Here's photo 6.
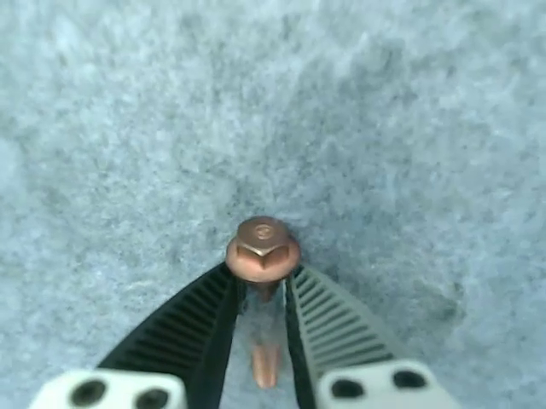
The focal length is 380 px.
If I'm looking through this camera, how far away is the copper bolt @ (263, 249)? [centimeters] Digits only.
10.1
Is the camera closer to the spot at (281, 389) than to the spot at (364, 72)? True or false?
false
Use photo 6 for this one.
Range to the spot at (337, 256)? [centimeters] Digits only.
11.2
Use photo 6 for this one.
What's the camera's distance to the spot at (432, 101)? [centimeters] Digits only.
8.7
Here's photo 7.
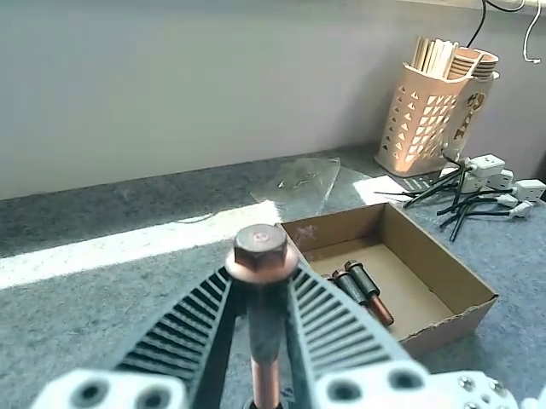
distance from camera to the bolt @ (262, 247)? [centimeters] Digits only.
10.9
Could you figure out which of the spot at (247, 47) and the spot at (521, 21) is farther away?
spot at (521, 21)
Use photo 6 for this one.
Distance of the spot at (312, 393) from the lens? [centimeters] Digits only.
7.4
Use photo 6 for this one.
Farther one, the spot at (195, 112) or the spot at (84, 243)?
spot at (84, 243)
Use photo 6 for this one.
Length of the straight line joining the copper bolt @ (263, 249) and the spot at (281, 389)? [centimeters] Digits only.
7.7
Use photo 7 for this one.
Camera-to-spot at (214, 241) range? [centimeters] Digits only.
42.8
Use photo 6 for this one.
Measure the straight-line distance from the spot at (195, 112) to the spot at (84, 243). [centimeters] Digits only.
5.5
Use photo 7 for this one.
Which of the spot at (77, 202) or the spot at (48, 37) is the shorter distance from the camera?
spot at (48, 37)
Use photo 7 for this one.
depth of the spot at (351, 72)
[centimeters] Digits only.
58.9
